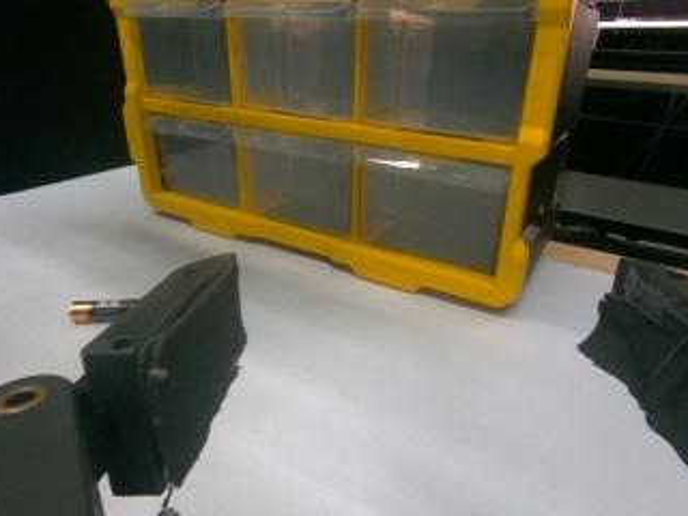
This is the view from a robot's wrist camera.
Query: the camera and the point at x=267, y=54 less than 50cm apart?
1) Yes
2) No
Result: 1
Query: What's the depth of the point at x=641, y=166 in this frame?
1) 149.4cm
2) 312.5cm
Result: 1
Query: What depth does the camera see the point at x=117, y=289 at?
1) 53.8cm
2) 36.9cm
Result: 2
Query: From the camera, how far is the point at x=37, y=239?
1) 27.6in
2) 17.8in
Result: 2
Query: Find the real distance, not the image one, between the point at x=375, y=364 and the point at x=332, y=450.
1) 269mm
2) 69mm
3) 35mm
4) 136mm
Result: 2
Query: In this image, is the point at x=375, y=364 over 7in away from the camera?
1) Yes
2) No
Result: 1
